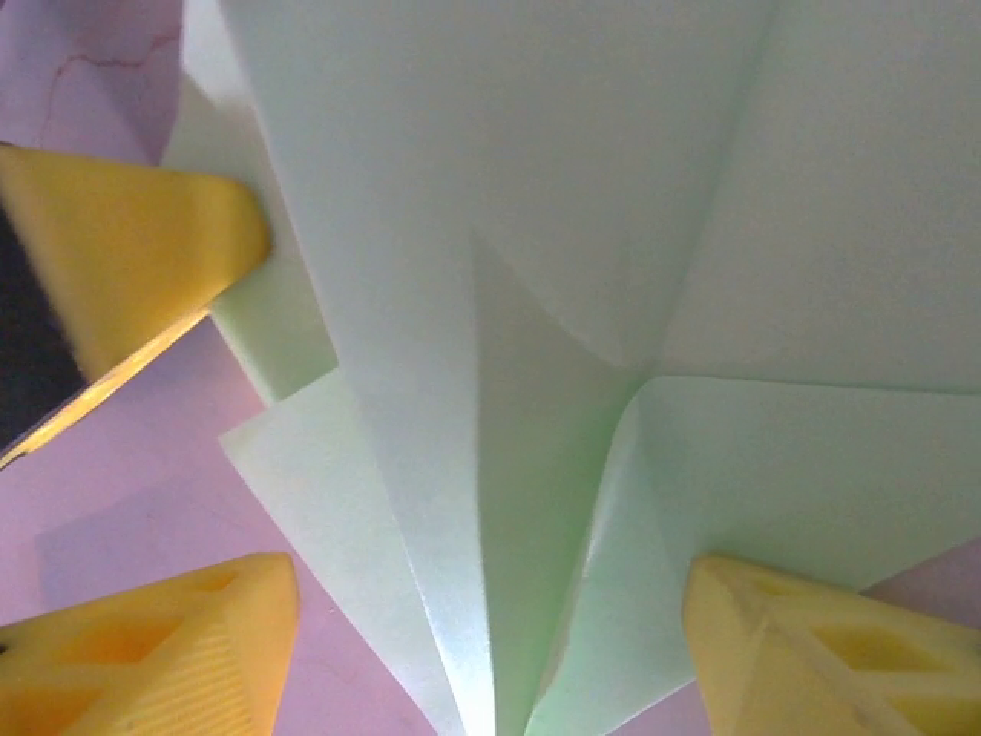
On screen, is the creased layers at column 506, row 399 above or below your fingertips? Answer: above
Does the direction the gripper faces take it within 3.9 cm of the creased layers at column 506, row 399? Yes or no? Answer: yes
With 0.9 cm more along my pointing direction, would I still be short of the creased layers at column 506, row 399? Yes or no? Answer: yes
